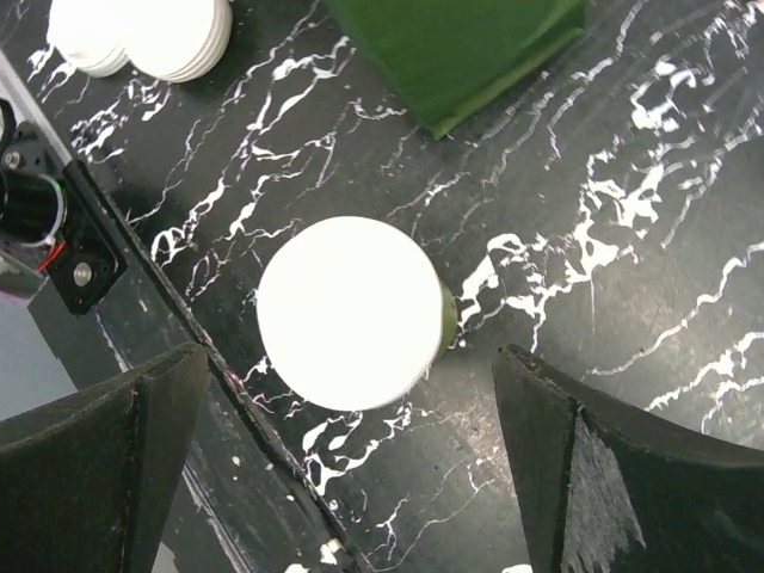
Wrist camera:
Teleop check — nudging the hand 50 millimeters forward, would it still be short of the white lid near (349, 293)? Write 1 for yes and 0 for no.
1
